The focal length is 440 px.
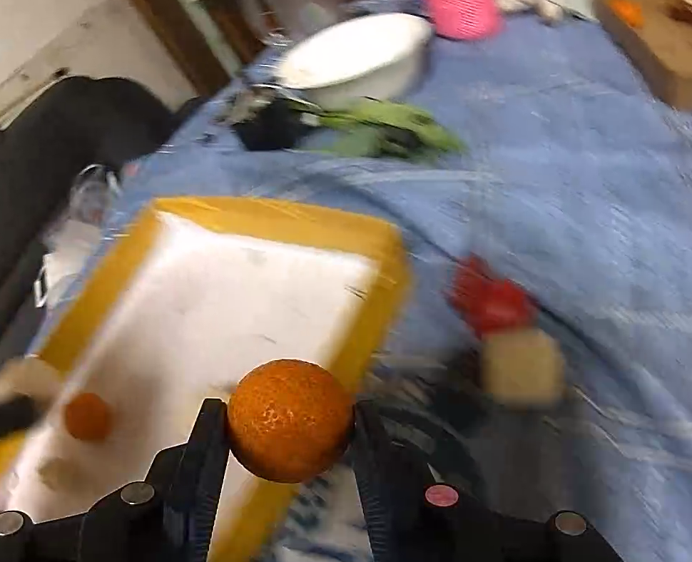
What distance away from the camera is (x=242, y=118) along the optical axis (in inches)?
13.71

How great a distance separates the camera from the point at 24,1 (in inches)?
34.23

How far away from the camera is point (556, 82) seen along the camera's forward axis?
31.1cm

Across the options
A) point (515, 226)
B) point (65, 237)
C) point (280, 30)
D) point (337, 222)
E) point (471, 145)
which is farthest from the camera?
point (65, 237)

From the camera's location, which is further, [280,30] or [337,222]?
[280,30]

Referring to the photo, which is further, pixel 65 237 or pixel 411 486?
pixel 65 237

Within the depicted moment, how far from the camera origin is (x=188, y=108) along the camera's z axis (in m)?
1.159

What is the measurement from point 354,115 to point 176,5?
47.20 inches

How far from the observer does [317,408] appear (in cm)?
10.6

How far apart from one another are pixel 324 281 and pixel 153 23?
1.263 m

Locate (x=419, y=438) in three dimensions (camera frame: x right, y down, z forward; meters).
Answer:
(0.035, 0.071, 0.190)

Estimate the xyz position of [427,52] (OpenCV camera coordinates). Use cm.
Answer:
(9.1, -23.6, 40.9)

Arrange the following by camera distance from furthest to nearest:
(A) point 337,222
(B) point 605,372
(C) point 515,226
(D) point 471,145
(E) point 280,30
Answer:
(E) point 280,30
(D) point 471,145
(A) point 337,222
(C) point 515,226
(B) point 605,372

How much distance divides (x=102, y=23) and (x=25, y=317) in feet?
3.347

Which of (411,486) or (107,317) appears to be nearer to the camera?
(411,486)

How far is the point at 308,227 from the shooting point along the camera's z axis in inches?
10.54

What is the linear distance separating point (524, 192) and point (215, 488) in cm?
20.6

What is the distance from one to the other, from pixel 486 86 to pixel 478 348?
244mm

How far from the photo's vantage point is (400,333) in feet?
0.750

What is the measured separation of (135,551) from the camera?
2.37 inches

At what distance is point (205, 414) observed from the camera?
0.109 meters

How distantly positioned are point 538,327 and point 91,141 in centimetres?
113.5

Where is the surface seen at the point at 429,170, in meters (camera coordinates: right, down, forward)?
(0.049, -0.064, 0.248)
